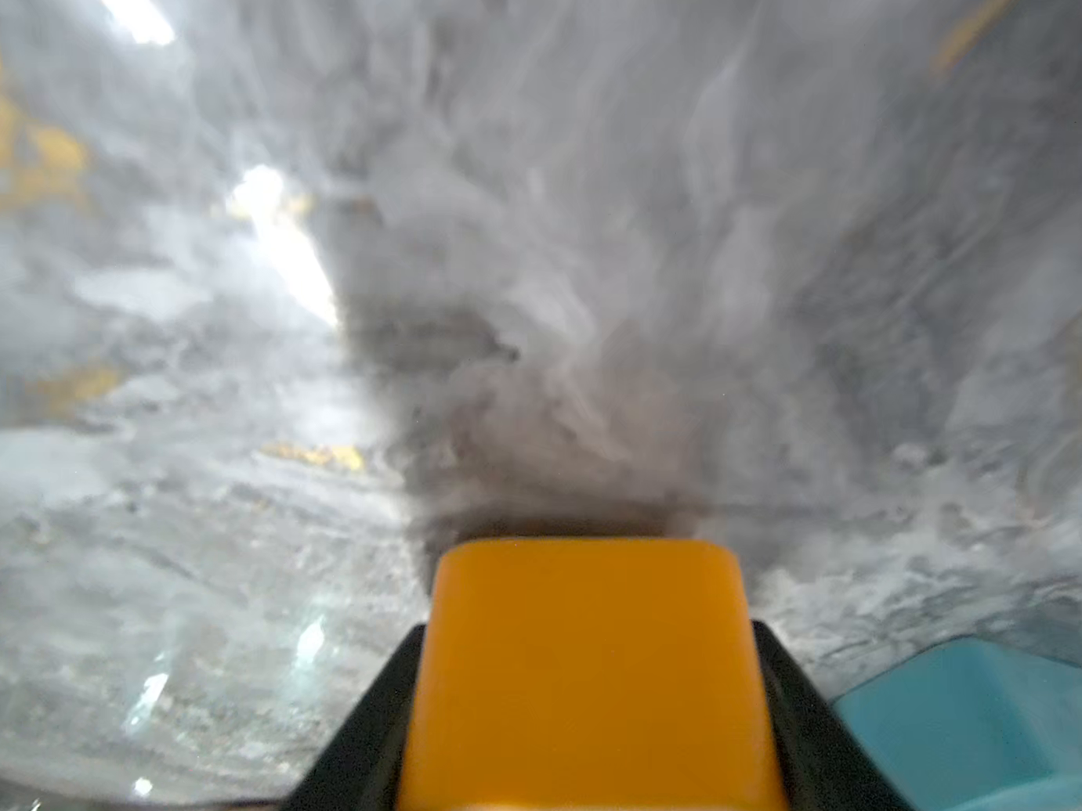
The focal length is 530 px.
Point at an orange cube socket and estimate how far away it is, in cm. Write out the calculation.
Pixel: (594, 734)
Edge pixels: (414, 697), (765, 697)
Size in the image = 765 - 414 = 351 px
Actual size ≈ 4.5 cm
Distance = focal length * actual size / size in the image = 530 * 4.5 / 351 = 6.8 cm
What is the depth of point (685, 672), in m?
0.068
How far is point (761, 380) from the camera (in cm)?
7.4
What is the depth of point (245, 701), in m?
0.111
